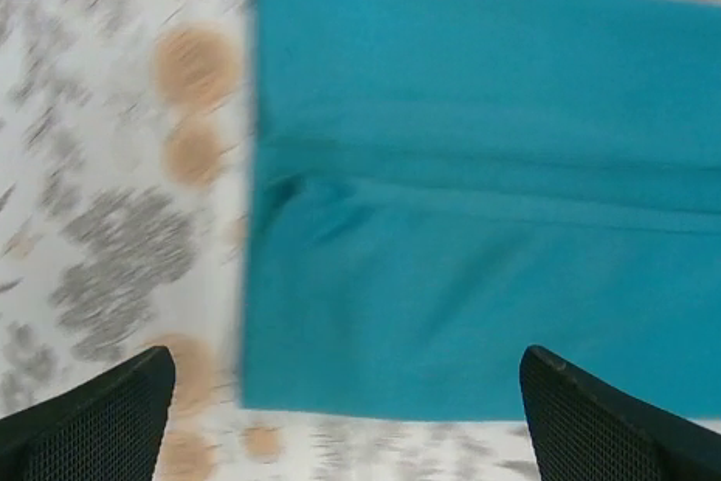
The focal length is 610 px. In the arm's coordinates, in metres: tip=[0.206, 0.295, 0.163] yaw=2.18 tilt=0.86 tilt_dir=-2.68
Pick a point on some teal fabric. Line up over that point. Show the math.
Teal fabric: at (503, 165)
Spot straight below the gripper: (298, 314)
Error right in the picture ≈ 0.103 m
Error up in the picture ≈ 0.074 m
Picture right, in the arm's axes = (cos(yaw), sin(yaw)) = (cos(2.18), sin(2.18)) = (-0.572, 0.820)
Picture up, in the arm's axes = (-sin(yaw), cos(yaw)) = (-0.820, -0.572)
Move = error right · picture right + error up · picture up = 0.103 · (-0.572, 0.820) + 0.074 · (-0.820, -0.572) = (-0.120, 0.042) m
New position = tip + move = (0.206, 0.295) + (-0.120, 0.042) = (0.086, 0.337) m
Length of the move = √((-0.120)² + 0.042²) = 0.127 m
Lined up already (within 0.02 m)? 0.127 ≥ 0.02, so no
